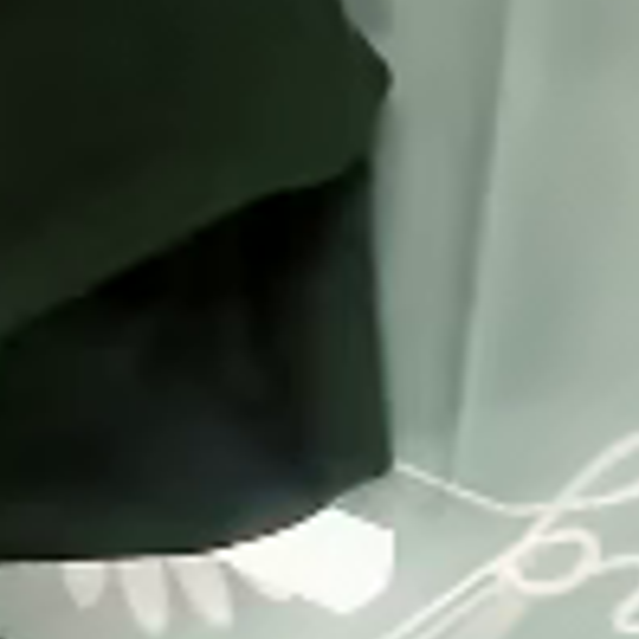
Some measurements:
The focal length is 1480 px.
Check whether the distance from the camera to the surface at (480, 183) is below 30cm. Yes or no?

Yes

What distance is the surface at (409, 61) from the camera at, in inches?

9.3in

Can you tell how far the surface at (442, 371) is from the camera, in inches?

9.8in

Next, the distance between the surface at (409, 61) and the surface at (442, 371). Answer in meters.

0.050m

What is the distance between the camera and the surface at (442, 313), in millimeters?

244mm

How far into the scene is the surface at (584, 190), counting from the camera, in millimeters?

223mm

